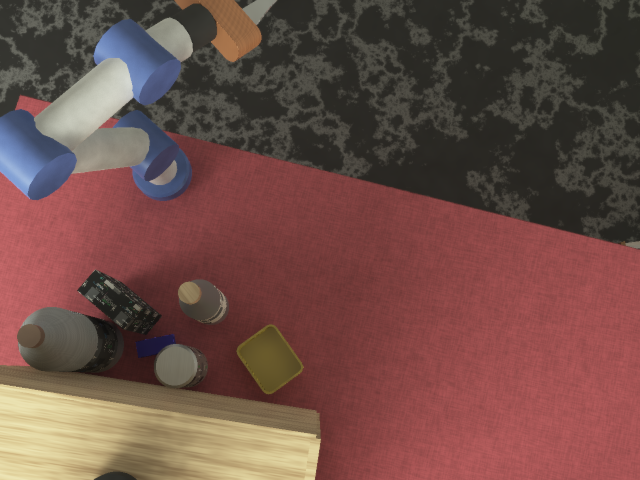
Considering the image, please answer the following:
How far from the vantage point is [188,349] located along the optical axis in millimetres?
1166

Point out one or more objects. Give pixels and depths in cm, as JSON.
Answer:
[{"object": "box", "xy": [119, 303], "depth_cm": 113.9}, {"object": "bottle", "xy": [203, 302], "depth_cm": 111.9}]

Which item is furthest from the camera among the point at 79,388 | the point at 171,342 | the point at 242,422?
the point at 171,342

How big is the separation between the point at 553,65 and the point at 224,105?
0.939m

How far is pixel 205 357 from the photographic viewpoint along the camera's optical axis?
4.173 feet

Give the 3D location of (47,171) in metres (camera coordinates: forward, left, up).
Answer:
(0.893, 0.315, 0.079)

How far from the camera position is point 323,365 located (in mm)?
1281

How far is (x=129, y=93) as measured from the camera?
37.79 inches

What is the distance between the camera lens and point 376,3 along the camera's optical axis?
7.292ft

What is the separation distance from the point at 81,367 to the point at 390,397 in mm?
492

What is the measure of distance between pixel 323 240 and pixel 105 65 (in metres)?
0.506

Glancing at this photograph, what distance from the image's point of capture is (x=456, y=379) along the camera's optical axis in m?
1.278

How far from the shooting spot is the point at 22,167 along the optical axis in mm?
881

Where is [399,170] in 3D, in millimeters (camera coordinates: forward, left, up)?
(2136, -220, 192)

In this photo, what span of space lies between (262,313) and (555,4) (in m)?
1.451

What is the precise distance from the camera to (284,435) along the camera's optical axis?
2.414 feet

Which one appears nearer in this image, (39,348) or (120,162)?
(39,348)

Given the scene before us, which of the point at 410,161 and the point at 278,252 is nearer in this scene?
the point at 278,252
